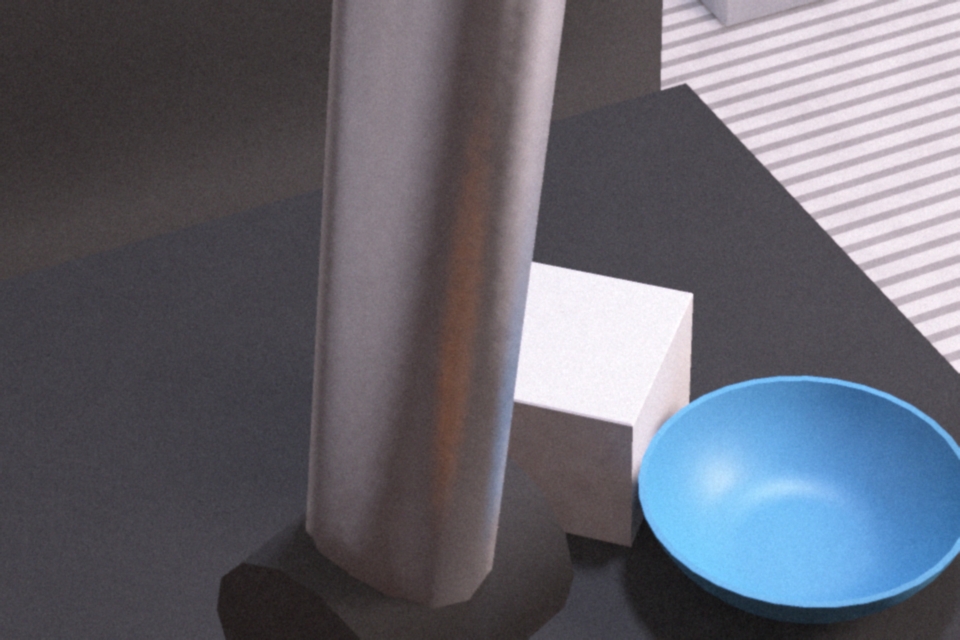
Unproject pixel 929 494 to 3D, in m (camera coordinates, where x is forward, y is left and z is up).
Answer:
(1.104, -0.190, -0.074)

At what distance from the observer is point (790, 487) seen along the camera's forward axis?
113.2cm

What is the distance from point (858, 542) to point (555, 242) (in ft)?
0.82

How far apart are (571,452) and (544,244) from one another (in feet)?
0.69

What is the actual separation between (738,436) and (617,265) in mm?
157

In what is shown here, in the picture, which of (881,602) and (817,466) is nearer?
(881,602)

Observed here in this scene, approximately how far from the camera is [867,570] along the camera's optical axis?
1.09m

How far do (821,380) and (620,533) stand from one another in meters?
0.11

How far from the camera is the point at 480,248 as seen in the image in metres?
0.76

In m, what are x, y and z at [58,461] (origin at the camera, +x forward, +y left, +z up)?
(1.163, 0.188, -0.063)

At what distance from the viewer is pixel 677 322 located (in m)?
1.12

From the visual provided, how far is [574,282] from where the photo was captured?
114.0 centimetres

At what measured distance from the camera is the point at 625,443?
1.07 m

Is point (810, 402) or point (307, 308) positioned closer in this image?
point (810, 402)

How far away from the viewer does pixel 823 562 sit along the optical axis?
1.10 metres

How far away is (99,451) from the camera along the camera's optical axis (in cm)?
116.7

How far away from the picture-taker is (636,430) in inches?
42.34

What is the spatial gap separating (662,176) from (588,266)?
3.24 inches

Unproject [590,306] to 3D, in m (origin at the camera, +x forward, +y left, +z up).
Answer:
(1.127, -0.048, 0.006)

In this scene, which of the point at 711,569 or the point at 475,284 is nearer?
the point at 475,284

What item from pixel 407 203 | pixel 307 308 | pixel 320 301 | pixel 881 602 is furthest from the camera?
pixel 307 308

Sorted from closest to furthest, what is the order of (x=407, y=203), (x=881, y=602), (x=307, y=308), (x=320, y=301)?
(x=407, y=203) → (x=320, y=301) → (x=881, y=602) → (x=307, y=308)

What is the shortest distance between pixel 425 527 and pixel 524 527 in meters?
0.07
